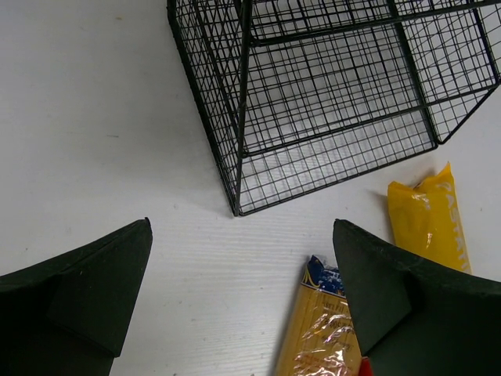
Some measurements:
- How far would the fingers have to move in a straight line to touch the yellow packet located at (425, 218)? Roughly is fine. Tell me briefly.
- About 0.23 metres from the yellow packet located at (425, 218).
